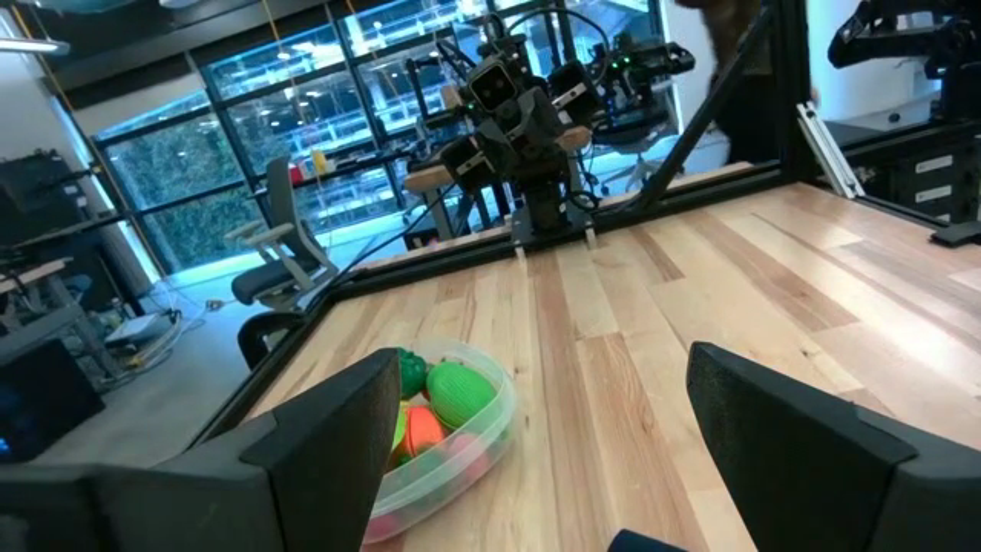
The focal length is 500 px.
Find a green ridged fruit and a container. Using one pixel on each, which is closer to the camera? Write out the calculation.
Green ridged fruit: pixel (462, 390), depth ≈ 36.9 cm
Container: pixel (423, 483), depth ≈ 29.8 cm
Comparison: 29.8 < 36.9
Closer: container
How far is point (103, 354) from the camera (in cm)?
347.4
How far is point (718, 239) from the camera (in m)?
0.61
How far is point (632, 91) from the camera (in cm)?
210.8
